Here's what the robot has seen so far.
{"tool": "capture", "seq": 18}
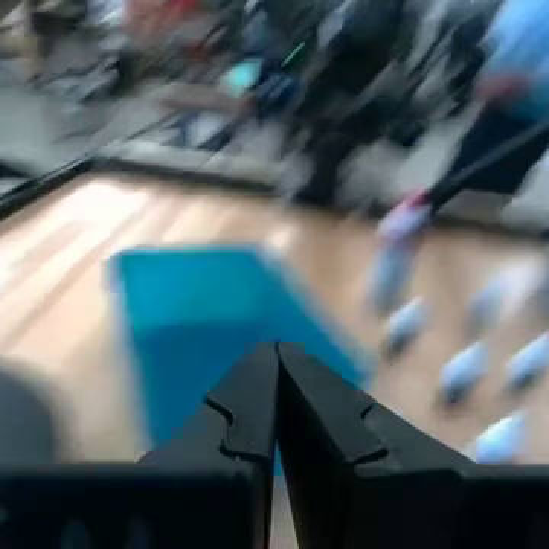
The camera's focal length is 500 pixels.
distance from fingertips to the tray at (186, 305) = 0.32 m
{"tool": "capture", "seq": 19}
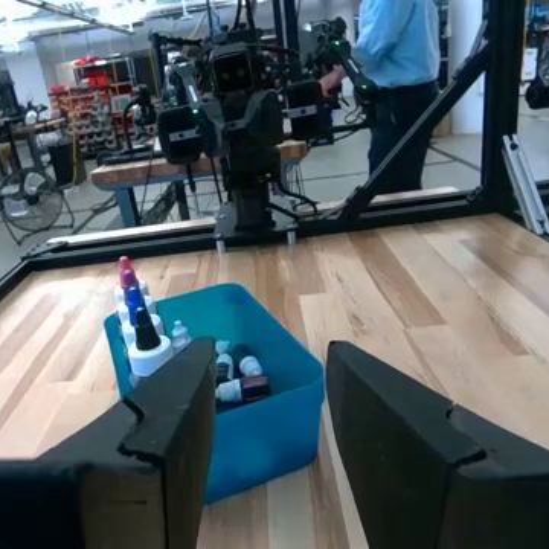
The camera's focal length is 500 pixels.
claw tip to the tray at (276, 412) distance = 0.20 m
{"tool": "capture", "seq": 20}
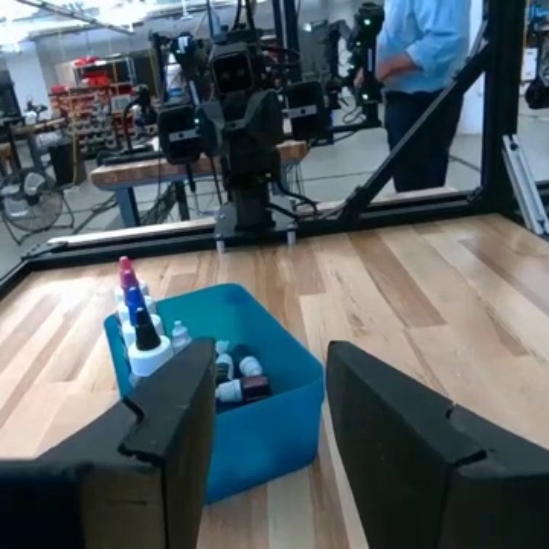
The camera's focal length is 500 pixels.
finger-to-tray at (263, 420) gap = 0.20 m
